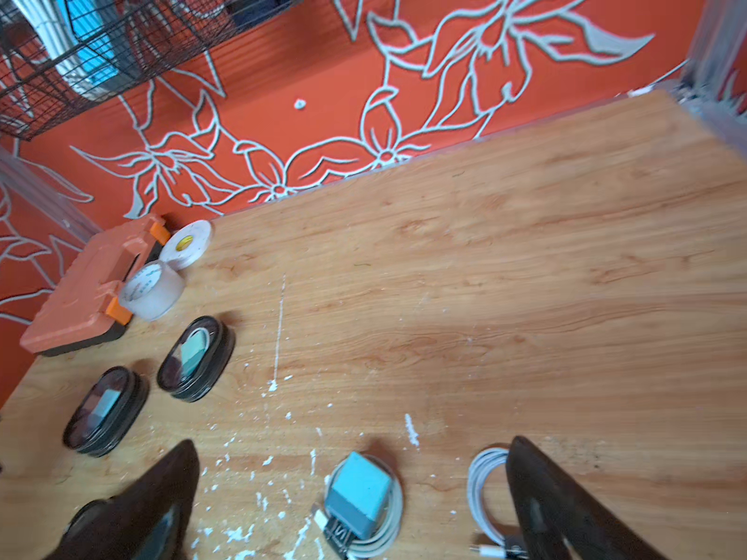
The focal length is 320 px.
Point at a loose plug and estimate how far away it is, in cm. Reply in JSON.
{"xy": [357, 489], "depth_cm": 25.7}
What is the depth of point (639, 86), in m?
0.494
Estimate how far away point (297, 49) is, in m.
0.494
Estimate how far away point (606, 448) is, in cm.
24.2
